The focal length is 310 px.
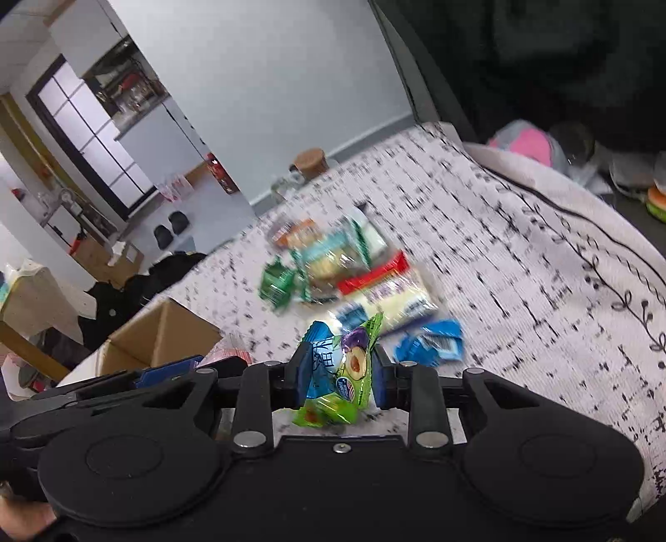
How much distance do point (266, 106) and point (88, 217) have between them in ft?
8.19

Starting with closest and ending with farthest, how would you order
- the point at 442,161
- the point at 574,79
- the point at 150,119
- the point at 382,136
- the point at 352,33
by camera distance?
the point at 574,79
the point at 442,161
the point at 352,33
the point at 382,136
the point at 150,119

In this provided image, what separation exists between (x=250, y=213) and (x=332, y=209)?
1.23 meters

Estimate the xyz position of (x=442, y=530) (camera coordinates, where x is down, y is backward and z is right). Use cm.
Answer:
(3.8, -3.3, 1.5)

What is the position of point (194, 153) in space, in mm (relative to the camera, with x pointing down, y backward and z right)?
(-998, -2227, -1228)

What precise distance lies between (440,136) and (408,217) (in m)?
0.13

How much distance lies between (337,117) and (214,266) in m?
1.13

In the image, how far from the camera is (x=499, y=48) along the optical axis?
8.95 inches

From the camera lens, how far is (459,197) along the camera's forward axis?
0.31 m

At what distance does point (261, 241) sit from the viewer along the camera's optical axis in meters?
0.45

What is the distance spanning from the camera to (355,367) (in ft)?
0.42

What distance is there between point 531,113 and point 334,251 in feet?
0.93

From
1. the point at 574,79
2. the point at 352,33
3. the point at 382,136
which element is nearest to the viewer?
the point at 574,79

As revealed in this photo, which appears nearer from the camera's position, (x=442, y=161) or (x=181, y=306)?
(x=181, y=306)

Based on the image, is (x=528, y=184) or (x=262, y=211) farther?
(x=262, y=211)

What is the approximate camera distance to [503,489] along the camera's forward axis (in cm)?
3.8

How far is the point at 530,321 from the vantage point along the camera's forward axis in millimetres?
217

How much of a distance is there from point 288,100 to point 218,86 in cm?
31.8

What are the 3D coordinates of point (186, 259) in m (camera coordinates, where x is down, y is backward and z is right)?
(-0.059, -1.165, -0.641)

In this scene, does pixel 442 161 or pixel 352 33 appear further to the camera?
pixel 352 33

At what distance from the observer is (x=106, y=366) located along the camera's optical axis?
303 millimetres

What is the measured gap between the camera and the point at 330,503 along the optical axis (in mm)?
40

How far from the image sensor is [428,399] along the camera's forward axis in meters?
0.07
